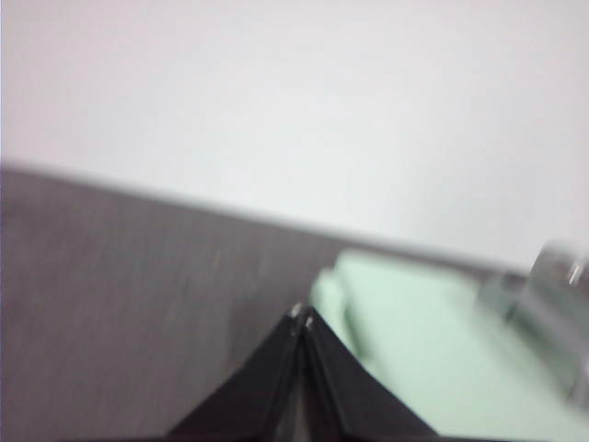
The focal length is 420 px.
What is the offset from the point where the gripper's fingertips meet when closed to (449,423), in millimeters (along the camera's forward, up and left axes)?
(110, -82, -81)

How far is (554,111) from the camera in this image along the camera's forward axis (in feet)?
2.427

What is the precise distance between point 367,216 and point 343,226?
48 millimetres

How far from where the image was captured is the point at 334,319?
0.334 meters

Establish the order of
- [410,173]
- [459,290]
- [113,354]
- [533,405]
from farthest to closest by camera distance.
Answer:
1. [410,173]
2. [459,290]
3. [113,354]
4. [533,405]

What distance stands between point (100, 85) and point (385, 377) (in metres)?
0.591

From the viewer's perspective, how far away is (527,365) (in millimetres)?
309

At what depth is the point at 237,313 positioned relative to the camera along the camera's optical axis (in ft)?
1.424

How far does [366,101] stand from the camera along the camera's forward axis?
2.277 feet

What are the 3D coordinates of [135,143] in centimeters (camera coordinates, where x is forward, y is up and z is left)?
(67.0, 12.5, 26.4)

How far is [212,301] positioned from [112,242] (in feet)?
0.516

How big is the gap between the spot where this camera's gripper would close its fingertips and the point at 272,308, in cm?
34.4

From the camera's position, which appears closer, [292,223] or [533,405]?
[533,405]

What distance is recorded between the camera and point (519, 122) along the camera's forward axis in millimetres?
740

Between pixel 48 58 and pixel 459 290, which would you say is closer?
pixel 459 290

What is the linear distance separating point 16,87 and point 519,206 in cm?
87.4

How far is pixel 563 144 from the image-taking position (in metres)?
0.765

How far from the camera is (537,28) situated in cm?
67.9

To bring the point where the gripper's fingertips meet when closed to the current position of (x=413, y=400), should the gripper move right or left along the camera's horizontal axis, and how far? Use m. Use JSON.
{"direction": "right", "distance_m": 0.064}

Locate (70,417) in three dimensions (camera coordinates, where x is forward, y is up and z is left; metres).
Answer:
(0.274, -0.128, 0.151)

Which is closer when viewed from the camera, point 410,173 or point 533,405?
point 533,405

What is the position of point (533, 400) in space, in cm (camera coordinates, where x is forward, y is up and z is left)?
(27.0, -11.5, -14.9)

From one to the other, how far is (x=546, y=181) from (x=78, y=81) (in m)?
0.819

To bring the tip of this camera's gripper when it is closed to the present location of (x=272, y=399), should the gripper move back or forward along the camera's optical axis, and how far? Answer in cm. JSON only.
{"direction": "back", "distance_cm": 4.7}

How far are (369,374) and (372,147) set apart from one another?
2.200 ft

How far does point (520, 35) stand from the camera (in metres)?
0.680

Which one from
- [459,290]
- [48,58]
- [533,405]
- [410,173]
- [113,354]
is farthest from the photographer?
[410,173]
